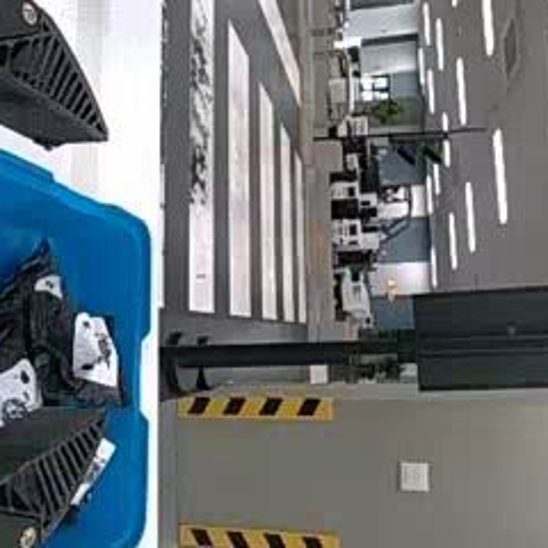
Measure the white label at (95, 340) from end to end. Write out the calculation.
Real size ≈ 5.4 cm
Edges: (95, 318), (95, 382)
Apparent size = 382 − 318 = 64 px
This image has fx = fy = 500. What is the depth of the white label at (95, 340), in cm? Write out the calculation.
Depth = focal length × real size ÷ apparent size = 500 × 5.4 ÷ 64 = 42.2 cm
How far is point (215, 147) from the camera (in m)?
3.31
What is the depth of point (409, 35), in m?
7.52
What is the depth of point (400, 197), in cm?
860.2
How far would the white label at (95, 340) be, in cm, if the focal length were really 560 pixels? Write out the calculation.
Depth = focal length × real size ÷ apparent size = 560 × 5.4 ÷ 64 = 47.2 cm
